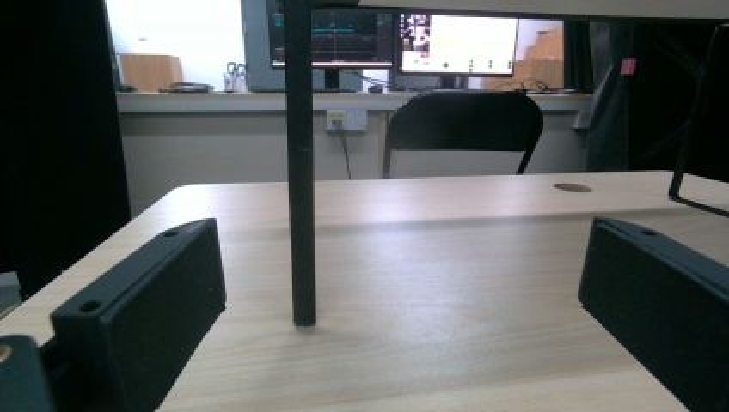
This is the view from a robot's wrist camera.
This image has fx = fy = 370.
Point (272, 383) is less than 10 cm from camera, true?
a) No
b) Yes
a
Find how much deeper point (35, 122) is than point (518, 272) in this image.
a) 82.1 cm
b) 375.7 cm
c) 136.3 cm
d) 226.3 cm
a
Give me the range from the camera to point (257, 351).
a) 5.1 cm
b) 14.8 cm
c) 3.0 cm
d) 8.7 cm
b
